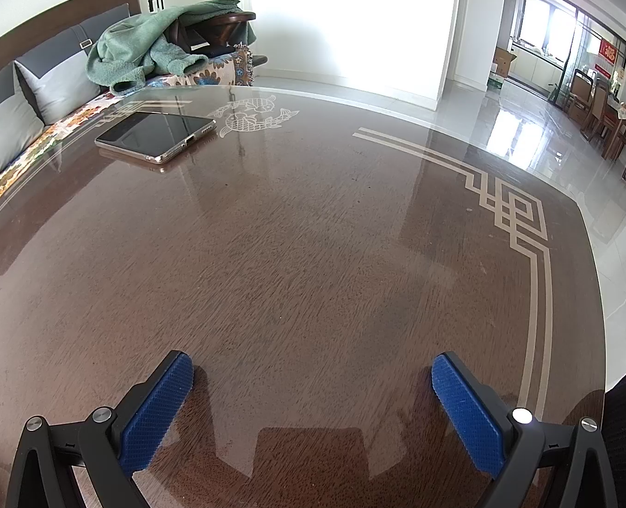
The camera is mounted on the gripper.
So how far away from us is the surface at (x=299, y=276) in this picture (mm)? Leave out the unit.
143
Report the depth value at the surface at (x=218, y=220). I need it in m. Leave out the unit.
0.170
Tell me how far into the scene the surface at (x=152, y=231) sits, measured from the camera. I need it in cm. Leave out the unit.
16.5
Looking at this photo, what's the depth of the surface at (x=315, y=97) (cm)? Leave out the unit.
30.8
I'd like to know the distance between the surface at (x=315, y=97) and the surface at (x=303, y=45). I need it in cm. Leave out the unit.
189.5
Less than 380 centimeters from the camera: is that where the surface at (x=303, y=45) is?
Yes
